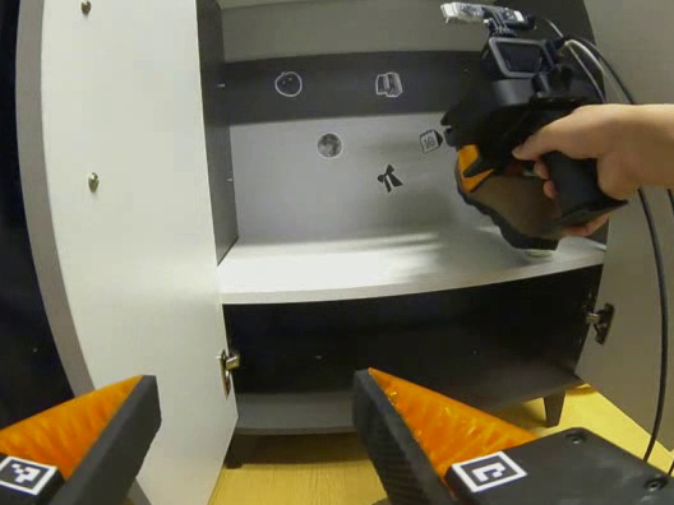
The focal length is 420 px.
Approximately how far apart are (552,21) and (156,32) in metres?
0.54

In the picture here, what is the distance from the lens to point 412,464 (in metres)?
0.09

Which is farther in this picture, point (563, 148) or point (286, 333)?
point (286, 333)

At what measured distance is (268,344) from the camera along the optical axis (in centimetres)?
66.5

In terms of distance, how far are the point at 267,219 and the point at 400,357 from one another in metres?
0.34

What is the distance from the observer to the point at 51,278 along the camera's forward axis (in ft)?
0.47

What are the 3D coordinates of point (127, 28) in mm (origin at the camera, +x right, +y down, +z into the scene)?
(-123, -153, 187)

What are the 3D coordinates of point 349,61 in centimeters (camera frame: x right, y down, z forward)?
(3.2, -36.0, 62.0)

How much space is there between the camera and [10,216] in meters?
0.73

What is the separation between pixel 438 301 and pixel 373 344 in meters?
0.17

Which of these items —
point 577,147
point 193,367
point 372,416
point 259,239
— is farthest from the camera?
point 259,239

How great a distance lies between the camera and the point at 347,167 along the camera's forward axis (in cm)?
67.8

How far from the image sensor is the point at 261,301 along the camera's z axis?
42.3cm

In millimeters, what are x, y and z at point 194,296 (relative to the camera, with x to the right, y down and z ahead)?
(-119, 46, 333)

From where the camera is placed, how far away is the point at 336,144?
26.12 inches

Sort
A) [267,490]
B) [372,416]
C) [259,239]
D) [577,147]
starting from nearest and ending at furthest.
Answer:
[372,416] → [577,147] → [267,490] → [259,239]

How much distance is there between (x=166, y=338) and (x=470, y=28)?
2.413 ft

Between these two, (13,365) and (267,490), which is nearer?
(267,490)

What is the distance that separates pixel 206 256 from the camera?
37.7 cm

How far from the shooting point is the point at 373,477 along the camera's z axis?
497 millimetres

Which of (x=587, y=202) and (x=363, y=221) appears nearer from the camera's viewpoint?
(x=587, y=202)

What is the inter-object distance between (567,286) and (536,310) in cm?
11.0

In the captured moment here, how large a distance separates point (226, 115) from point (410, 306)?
19.63 inches
